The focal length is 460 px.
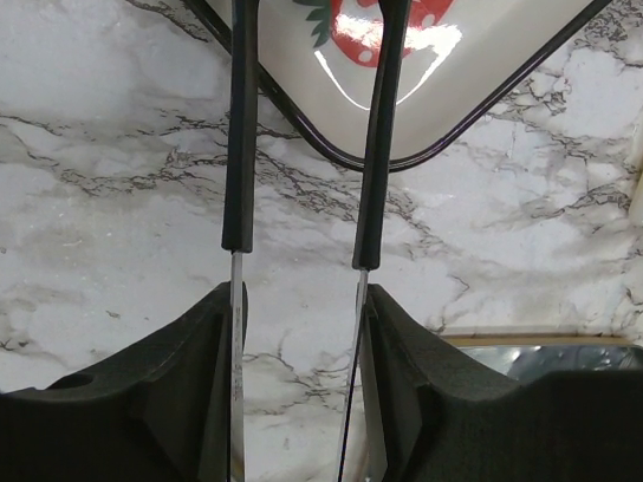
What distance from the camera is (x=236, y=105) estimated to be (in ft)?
0.397

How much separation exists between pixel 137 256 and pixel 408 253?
130 millimetres

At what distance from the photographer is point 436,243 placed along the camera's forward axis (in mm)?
241

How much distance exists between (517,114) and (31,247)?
0.739ft

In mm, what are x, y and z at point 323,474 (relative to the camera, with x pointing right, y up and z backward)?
(1, -148, -294)

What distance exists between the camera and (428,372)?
0.076 metres

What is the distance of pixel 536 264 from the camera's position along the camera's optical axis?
264mm

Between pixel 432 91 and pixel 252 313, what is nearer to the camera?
pixel 432 91

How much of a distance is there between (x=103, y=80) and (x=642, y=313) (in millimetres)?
342

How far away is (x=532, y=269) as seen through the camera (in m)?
0.265

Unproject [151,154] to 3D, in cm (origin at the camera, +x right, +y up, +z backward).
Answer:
(-6.9, 3.5, -18.7)

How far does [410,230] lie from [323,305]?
0.058 m

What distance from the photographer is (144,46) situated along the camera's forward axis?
17.0 centimetres

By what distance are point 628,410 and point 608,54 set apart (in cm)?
24.2

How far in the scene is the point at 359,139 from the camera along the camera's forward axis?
0.196 metres

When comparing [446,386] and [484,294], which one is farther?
[484,294]

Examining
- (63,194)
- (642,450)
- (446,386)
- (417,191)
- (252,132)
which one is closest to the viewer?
(642,450)

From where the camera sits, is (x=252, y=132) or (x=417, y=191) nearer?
(x=252, y=132)

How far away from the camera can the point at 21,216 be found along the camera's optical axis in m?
0.185

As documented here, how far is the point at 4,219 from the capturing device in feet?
0.602

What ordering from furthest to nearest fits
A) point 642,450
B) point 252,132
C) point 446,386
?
point 252,132 → point 446,386 → point 642,450

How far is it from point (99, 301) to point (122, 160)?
0.221ft

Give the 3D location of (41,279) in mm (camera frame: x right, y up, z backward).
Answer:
(-120, -16, -197)
